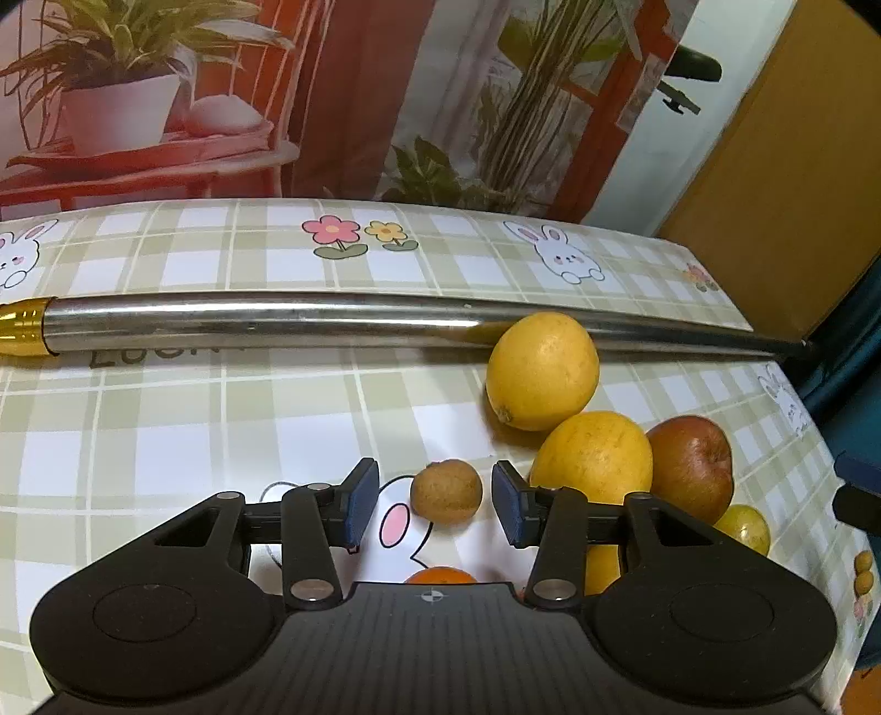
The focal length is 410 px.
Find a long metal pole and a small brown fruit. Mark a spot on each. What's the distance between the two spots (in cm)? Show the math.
Long metal pole: at (221, 319), depth: about 16.4 cm
Small brown fruit: at (447, 490), depth: about 13.8 cm
Offset across the image: about 11.8 cm
Depth offset = 16.4 - 13.8 = 2.6 cm
Straight-line distance = sqrt(offset across the image^2 + depth offset^2) = sqrt(11.8^2 + 2.6^2) = 12.1 cm
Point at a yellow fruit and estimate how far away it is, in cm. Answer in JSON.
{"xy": [543, 370], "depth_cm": 17.4}
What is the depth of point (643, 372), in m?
0.264
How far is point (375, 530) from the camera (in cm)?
15.1
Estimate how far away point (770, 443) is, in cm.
26.9
